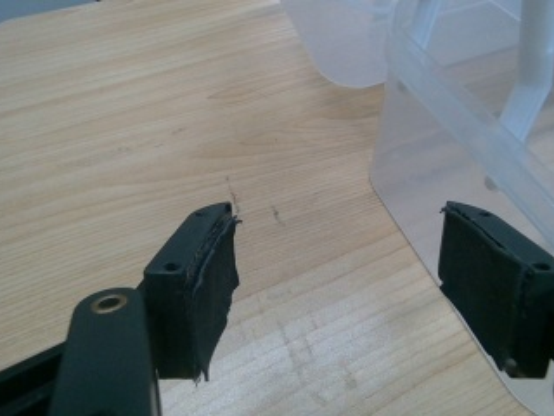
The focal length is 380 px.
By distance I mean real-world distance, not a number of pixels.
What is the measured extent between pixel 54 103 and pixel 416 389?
1.023 feet

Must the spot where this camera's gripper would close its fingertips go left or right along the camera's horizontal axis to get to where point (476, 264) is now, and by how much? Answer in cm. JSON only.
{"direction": "right", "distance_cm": 2.9}

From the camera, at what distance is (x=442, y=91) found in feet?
0.442

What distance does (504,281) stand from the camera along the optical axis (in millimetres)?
73

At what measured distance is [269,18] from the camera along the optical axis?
0.347 metres

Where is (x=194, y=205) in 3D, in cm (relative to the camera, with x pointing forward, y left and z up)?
(23.6, 5.0, 0.2)

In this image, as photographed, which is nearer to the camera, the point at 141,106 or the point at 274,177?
the point at 274,177

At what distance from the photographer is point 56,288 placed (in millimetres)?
211

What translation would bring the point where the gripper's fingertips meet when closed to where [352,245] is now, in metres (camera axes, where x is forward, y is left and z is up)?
(0.101, -0.027, -0.014)

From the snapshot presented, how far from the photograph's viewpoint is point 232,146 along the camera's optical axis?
261 mm

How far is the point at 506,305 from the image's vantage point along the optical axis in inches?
2.87

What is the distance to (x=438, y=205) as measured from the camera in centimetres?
17.6

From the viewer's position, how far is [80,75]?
1.028 ft

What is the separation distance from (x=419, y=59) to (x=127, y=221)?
0.183 m

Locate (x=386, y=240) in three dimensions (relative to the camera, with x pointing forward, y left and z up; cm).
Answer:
(21.4, -6.4, -1.9)

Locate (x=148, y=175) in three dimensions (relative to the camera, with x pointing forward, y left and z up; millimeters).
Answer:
(251, 84, 21)

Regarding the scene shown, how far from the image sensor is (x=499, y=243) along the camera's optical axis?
0.076 m

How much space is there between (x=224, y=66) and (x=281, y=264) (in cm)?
18.4

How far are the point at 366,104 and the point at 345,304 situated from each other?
0.155 m

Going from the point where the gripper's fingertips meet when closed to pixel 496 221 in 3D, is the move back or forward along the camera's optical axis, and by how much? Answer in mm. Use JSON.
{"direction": "back", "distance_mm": 27}

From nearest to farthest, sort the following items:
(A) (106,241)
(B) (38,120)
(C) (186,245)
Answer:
(C) (186,245) < (A) (106,241) < (B) (38,120)

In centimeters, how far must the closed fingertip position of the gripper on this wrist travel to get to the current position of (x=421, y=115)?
8.5

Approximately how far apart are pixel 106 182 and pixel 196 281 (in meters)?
0.201

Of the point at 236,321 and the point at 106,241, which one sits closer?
the point at 236,321

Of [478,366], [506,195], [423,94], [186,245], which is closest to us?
[186,245]

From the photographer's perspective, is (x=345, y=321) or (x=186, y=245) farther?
(x=345, y=321)

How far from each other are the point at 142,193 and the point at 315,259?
0.118 m
